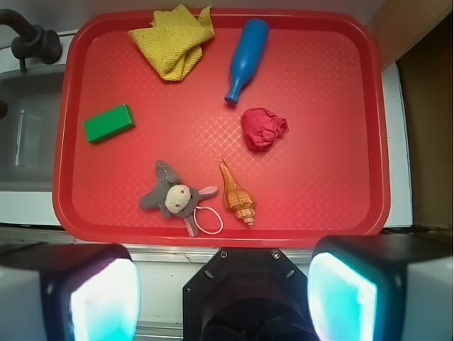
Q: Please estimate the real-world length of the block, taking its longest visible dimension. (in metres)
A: 0.067
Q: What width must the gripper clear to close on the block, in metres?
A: 0.032
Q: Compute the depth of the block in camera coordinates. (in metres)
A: 0.298
